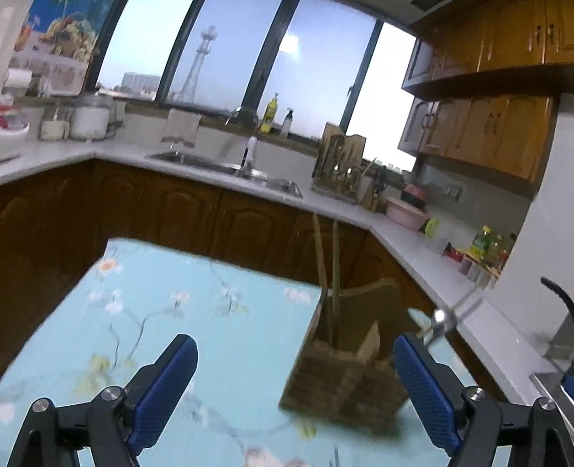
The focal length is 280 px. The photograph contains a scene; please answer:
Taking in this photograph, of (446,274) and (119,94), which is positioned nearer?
(446,274)

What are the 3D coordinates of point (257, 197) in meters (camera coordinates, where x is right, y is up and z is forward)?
(-0.132, 0.161, 1.265)

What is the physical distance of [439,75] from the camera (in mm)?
1210

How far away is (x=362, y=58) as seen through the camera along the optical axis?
172.2 centimetres

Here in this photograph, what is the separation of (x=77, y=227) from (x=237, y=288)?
114.1 cm

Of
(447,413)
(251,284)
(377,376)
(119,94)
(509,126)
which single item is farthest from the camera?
(119,94)

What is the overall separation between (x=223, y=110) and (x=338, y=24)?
106.3 cm

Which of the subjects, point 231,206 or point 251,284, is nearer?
point 251,284

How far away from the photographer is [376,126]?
1859 mm

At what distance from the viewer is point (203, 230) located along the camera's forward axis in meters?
1.294

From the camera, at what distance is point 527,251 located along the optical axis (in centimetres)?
70.3

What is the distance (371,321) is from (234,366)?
0.192 metres

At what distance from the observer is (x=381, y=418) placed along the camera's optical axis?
0.281 metres

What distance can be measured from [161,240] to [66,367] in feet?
3.695

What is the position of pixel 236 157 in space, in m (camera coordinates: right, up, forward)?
(-0.315, 0.480, 1.720)

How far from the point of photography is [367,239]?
132.2cm

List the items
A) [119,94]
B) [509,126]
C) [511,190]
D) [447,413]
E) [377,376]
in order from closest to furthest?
1. [447,413]
2. [377,376]
3. [509,126]
4. [511,190]
5. [119,94]

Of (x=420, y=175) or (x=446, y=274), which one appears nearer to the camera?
(x=446, y=274)

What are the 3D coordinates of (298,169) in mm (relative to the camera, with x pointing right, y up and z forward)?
(74, 410, 1764)

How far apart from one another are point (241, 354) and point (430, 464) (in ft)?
1.047

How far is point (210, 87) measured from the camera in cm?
172.8

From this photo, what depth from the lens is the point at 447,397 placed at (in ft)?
0.208

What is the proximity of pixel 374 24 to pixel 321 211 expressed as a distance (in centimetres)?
160.7
